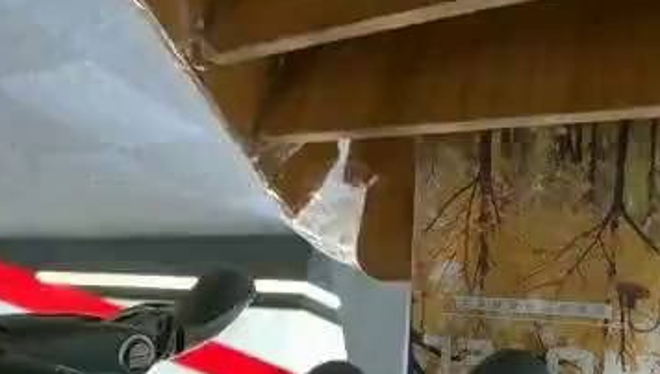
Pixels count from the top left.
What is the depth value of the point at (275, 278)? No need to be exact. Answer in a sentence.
It's roughly 3.3 metres from the lens.
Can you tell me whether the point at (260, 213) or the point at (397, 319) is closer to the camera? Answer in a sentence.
That would be the point at (397, 319).
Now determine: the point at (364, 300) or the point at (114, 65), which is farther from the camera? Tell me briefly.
Farther: the point at (114, 65)
